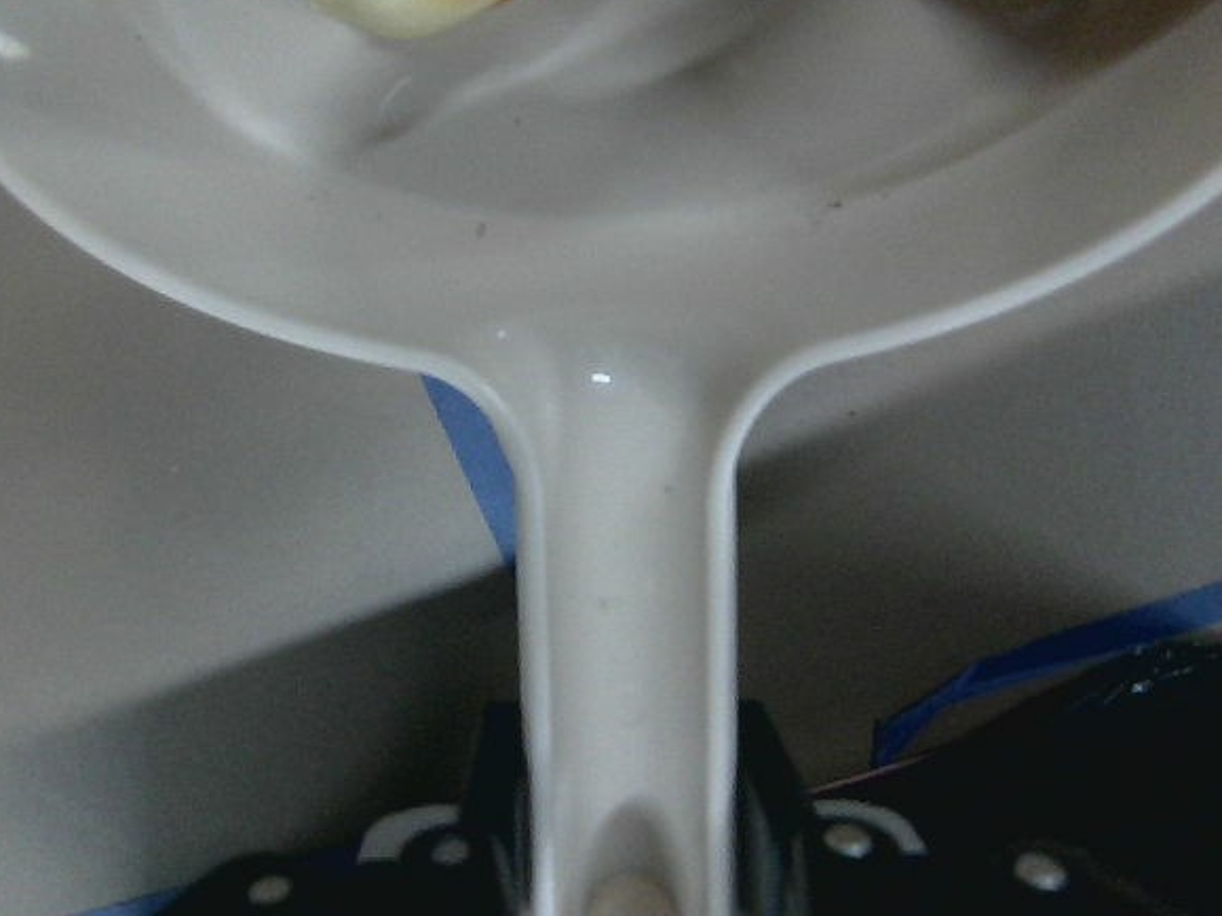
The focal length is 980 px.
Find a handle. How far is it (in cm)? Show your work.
Pixel: (623, 456)
Edges: (522, 642), (733, 642)
Apparent size = 733 - 522 = 211 px
True size ~ 3.1 cm
Depth = focal length * true size / apparent size = 980 * 3.1 / 211 = 14.4 cm
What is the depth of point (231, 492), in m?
0.21
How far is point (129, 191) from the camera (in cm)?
15.3
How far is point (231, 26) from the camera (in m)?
0.18
